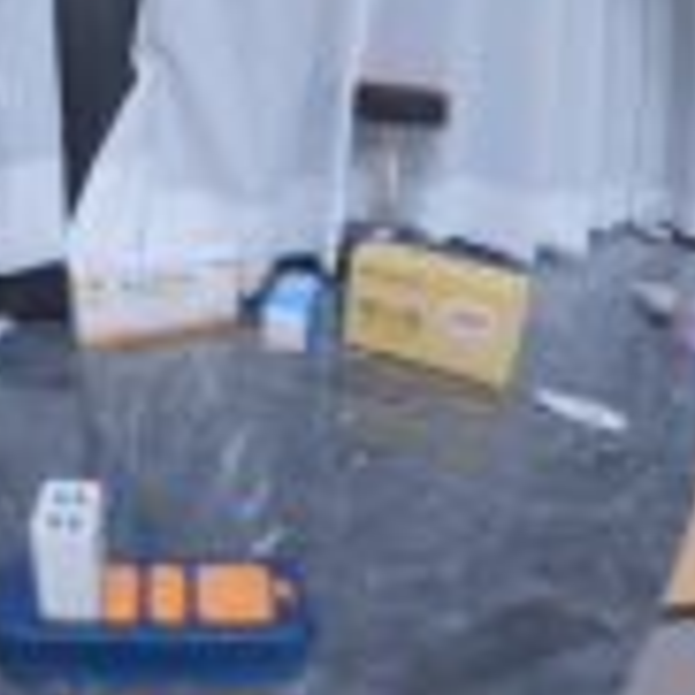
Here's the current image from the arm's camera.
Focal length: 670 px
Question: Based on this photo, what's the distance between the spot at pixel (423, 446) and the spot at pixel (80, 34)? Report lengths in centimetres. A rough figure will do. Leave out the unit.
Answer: 51

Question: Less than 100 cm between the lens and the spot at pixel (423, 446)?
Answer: Yes

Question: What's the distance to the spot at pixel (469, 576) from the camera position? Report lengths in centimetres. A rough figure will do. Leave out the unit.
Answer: 40

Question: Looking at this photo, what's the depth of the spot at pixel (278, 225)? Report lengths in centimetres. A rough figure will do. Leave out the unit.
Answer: 79

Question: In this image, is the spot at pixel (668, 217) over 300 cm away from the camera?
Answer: No

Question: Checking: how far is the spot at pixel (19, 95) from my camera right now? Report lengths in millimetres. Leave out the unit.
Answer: 572

